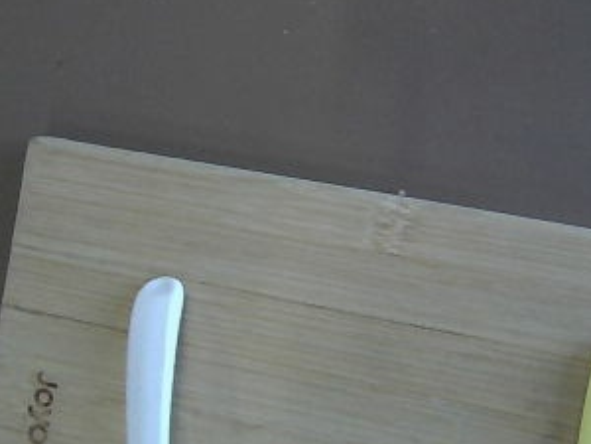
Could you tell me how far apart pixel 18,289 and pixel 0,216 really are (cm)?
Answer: 3.7
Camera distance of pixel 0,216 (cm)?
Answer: 38.4
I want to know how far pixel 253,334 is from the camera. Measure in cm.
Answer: 33.5
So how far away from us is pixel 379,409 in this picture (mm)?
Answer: 322
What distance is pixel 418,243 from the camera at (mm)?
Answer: 315
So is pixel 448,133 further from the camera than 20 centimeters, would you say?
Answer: yes
